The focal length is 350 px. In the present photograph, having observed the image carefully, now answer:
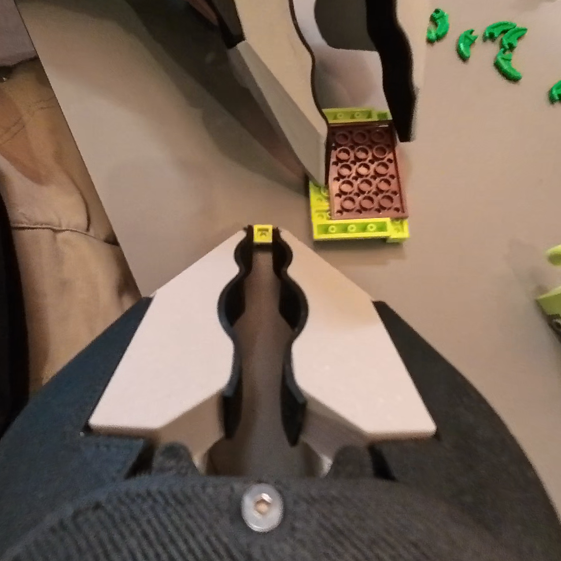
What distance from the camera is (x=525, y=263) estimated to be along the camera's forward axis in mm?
159

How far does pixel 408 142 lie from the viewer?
0.16m

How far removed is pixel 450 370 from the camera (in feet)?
0.26

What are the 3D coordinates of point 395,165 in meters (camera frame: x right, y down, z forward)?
(0.051, -0.052, 0.158)

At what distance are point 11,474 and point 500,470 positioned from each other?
0.08 meters

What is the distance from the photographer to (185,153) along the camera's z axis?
167mm

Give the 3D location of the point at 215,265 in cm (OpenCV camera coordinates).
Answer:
(-2.0, -0.5, 10.6)

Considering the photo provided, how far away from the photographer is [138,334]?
8.3cm

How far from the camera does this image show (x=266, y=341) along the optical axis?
0.15 metres

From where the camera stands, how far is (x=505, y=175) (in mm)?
169

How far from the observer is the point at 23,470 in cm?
5.7

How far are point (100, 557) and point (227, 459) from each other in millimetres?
96

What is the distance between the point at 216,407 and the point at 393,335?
0.143ft

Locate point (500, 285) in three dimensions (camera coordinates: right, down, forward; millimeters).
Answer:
(93, 1, 156)

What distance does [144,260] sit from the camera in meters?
0.15
